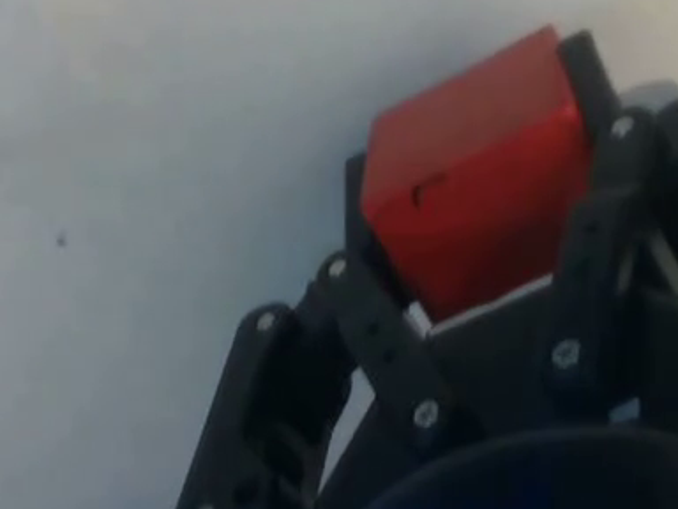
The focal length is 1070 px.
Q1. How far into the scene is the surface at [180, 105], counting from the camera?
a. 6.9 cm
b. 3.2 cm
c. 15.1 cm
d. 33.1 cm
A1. d

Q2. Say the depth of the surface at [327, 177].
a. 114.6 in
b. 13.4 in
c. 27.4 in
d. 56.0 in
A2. b

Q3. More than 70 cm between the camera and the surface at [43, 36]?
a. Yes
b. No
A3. b

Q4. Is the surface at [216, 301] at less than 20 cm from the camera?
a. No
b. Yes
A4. a

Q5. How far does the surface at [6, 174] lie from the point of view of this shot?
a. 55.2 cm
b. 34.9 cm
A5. b

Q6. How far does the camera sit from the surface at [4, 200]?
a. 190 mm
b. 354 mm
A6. b

